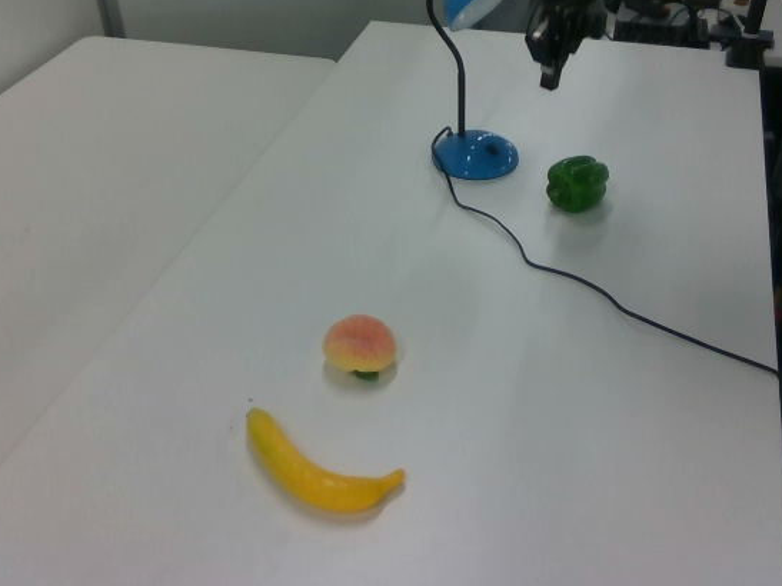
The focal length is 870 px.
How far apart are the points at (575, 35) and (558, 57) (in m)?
0.036
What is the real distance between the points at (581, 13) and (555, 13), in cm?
6.4
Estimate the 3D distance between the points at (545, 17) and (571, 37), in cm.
5.7
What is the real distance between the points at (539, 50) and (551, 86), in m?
0.080
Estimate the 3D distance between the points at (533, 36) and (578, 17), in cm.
7.1
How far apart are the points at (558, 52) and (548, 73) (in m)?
0.036
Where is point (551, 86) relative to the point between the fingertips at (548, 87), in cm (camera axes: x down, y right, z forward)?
0.0, 0.1, -1.1
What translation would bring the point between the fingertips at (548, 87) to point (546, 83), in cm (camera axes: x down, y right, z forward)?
-0.2, -0.5, -1.7
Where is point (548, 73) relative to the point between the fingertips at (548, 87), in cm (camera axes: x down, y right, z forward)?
-1.4, -0.5, -2.6
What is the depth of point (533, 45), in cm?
110.5
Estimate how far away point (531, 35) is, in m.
1.100
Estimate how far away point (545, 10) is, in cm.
109.4
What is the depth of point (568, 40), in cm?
113.9
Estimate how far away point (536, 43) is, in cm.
109.6
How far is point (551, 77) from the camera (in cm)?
116.5
